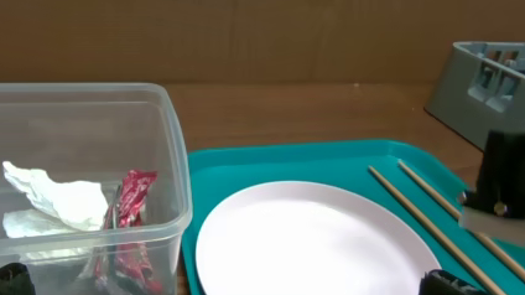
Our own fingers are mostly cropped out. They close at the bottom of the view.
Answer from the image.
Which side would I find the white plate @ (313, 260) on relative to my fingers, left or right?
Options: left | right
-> right
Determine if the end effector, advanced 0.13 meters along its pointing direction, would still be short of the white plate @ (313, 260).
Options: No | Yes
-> Yes
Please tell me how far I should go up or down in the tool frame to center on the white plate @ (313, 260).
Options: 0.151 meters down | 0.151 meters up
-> 0.151 meters down
